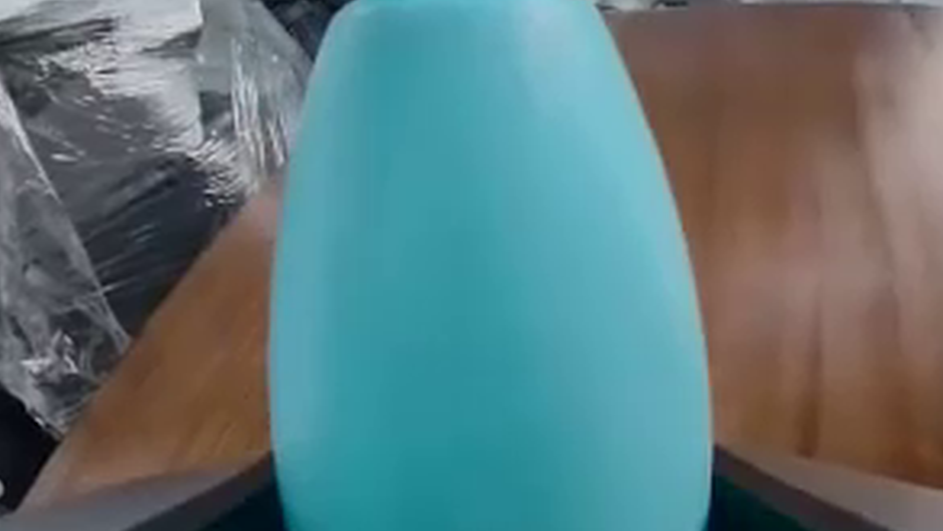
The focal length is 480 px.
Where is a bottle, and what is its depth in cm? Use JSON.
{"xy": [490, 378], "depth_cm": 5.1}
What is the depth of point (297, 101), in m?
0.680
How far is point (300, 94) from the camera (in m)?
0.707
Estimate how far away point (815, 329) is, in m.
0.178
